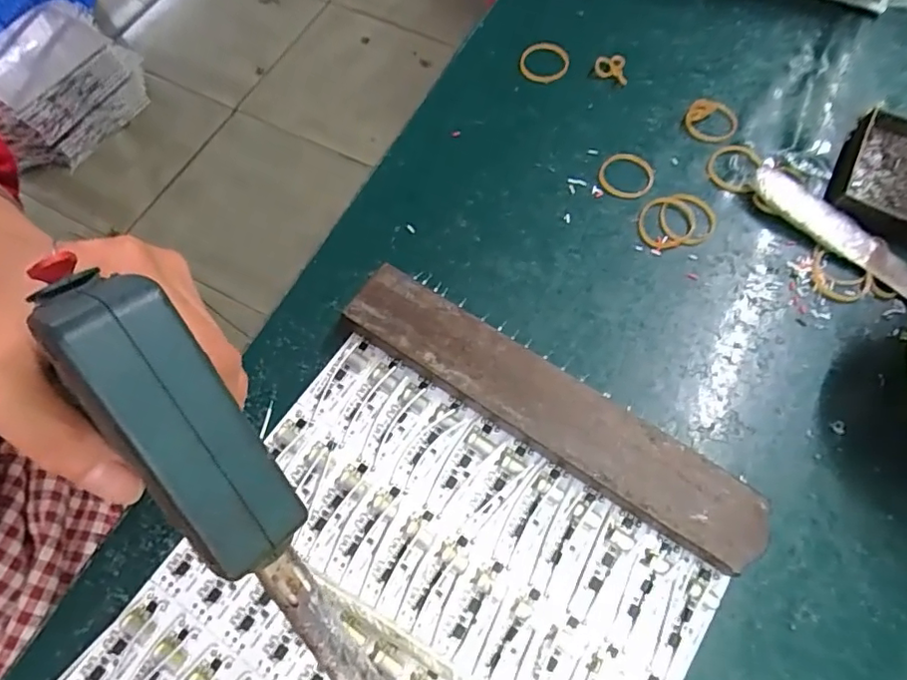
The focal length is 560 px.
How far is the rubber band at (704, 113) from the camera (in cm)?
30.9
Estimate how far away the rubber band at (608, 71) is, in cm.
32.3
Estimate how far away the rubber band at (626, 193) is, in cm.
30.0
